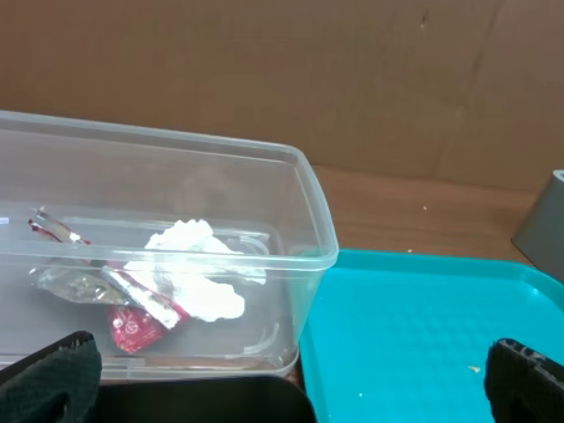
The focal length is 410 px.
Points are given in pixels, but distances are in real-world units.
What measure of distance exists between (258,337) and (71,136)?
0.798 ft

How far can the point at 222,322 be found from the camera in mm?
265

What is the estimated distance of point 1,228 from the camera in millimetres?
373

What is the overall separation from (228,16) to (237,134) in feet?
0.525

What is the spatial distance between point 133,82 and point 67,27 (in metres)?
0.098

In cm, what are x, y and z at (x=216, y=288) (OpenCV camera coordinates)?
(-3.9, 4.6, 24.5)

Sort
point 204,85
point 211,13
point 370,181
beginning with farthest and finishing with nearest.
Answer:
point 370,181
point 204,85
point 211,13

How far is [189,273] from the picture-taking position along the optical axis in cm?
23.4

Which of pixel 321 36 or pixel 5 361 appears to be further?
pixel 321 36

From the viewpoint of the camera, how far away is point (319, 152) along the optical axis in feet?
2.051

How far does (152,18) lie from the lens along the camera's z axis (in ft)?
1.698

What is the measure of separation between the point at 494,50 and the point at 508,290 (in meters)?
0.349

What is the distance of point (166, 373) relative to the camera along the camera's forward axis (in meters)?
0.270

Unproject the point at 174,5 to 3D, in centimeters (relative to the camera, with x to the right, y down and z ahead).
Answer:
(-13.4, -26.0, 51.1)

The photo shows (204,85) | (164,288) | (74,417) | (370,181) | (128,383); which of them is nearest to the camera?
(74,417)

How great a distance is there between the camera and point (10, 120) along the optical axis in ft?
1.144

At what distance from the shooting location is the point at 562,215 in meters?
0.454

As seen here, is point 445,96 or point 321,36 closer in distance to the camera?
point 321,36

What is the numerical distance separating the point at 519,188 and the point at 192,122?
55.6cm

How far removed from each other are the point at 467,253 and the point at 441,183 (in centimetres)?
20.2

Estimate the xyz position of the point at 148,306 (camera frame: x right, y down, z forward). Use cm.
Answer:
(-8.2, 5.9, 25.1)

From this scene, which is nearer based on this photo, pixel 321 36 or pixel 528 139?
pixel 321 36

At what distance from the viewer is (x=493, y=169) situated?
26.02 inches
